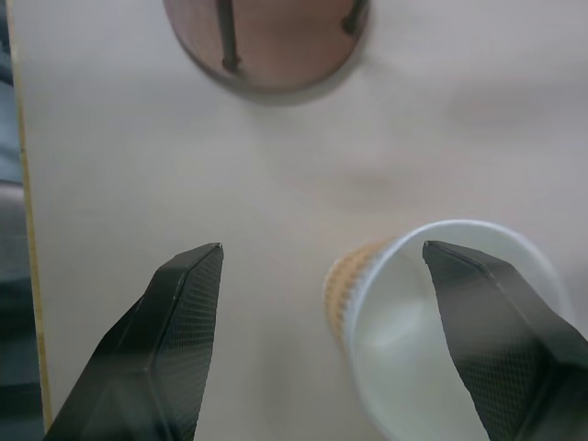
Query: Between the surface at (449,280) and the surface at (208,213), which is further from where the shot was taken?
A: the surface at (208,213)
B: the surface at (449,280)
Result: A
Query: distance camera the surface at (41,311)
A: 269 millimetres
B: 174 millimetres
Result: B
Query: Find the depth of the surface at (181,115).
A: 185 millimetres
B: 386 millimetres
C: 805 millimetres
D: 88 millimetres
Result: A
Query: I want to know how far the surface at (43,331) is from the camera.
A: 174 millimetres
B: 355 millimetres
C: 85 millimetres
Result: A
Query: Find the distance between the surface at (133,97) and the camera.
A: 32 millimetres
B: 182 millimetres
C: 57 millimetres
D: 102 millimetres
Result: B
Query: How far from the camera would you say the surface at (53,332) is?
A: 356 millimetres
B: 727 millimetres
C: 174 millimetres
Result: C
